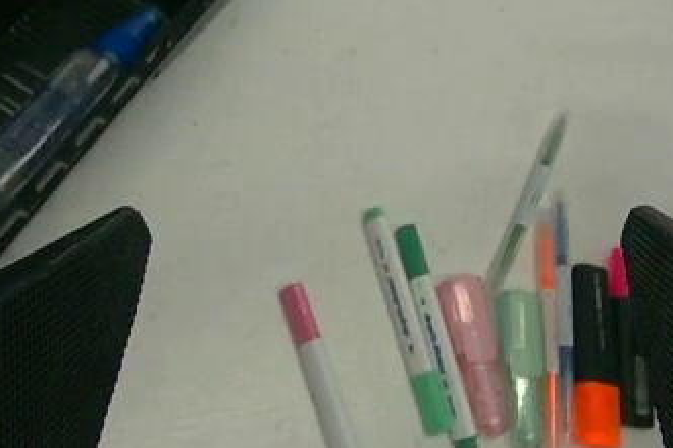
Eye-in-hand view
**Question:** Suppose a calibration error shifted a marker from the pink-capped pen located at (x=329, y=404) to the blue pen located at (x=60, y=94). In which direction is the shift, right or left?
**Answer:** left

**Question:** To drag the blue pen located at (x=60, y=94) toward the middle of the image, which side of it do you hold, right or left?
**Answer:** right

